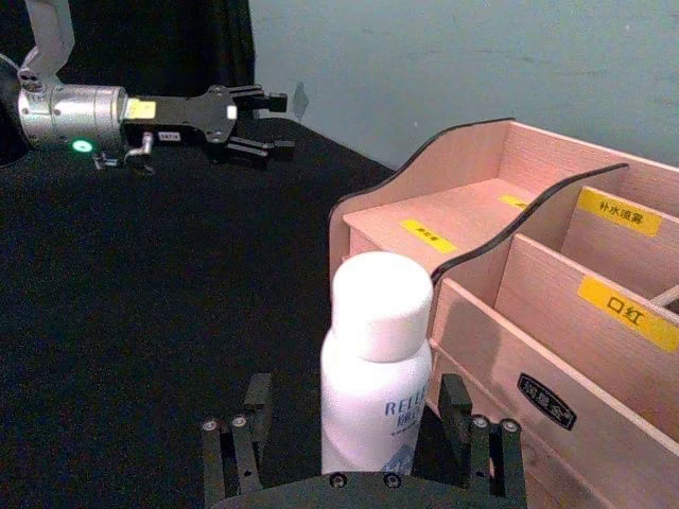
### what depth is the spot at x=370, y=196 at
13.0 inches.

### hey which is further back, the spot at x=184, y=325 or the spot at x=323, y=280
The spot at x=323, y=280 is further away.

### 18 inches: is the spot at x=436, y=455 farther than that from the camera? (Y/N)
N.

### From the camera, how far is the spot at x=376, y=103?
25.3 inches or so.

